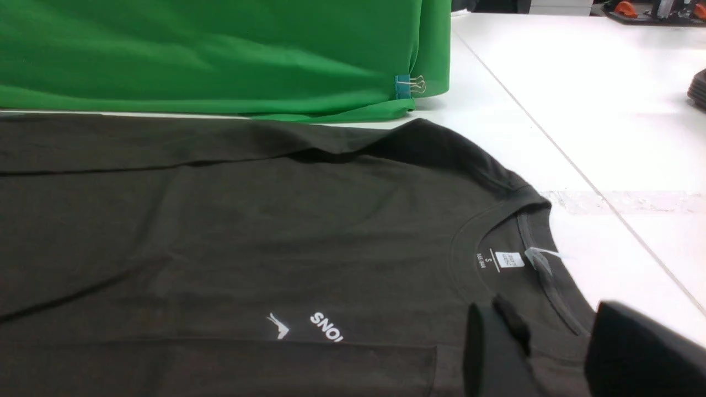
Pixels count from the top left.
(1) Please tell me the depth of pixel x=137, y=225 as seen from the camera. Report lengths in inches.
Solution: 16.9
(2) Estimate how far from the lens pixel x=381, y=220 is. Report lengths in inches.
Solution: 17.7
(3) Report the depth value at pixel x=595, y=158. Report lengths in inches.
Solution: 22.5
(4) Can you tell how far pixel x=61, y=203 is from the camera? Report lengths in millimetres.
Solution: 454
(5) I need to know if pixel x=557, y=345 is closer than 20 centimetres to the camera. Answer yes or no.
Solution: No
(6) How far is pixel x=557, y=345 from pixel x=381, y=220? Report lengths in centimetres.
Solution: 18.2
